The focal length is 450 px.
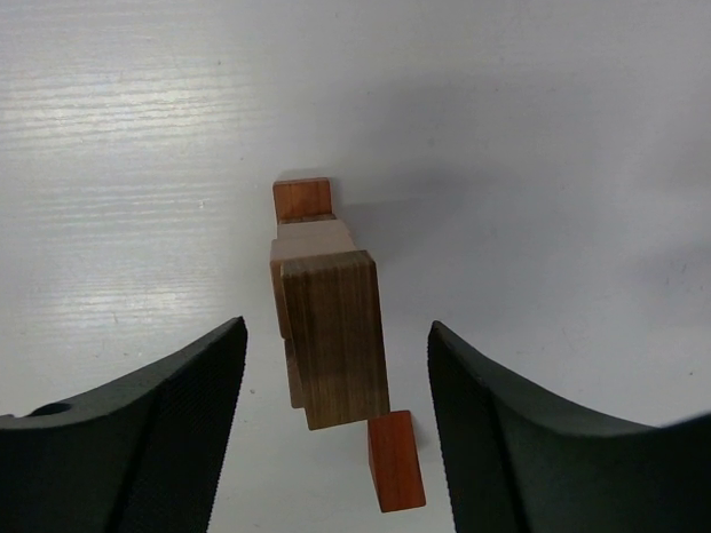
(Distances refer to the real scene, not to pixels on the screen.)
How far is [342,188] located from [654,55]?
0.19 m

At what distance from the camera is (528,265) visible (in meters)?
0.28

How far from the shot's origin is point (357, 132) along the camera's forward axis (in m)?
0.24

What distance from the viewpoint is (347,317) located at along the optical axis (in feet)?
0.48

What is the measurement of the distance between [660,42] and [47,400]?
41.1 centimetres

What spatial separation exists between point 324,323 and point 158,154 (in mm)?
148

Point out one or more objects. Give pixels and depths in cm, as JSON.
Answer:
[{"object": "brown top block", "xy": [338, 336], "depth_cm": 14.7}, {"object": "reddish block", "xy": [395, 461], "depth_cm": 28.9}]

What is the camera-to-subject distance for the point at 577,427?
0.06m

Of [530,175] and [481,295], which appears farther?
[481,295]

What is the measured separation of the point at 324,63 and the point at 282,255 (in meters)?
0.12

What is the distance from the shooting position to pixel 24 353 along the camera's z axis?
254 mm

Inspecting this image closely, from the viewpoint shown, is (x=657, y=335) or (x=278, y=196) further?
(x=657, y=335)

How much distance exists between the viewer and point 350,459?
1.019ft

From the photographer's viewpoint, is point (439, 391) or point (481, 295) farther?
point (481, 295)

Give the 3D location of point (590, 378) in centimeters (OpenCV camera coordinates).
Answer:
(16.8, 8.0, 31.8)

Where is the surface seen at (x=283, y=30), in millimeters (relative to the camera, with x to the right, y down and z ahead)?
(-36, -117, 222)

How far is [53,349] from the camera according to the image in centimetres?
25.6

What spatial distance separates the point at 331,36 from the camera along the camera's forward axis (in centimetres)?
22.6
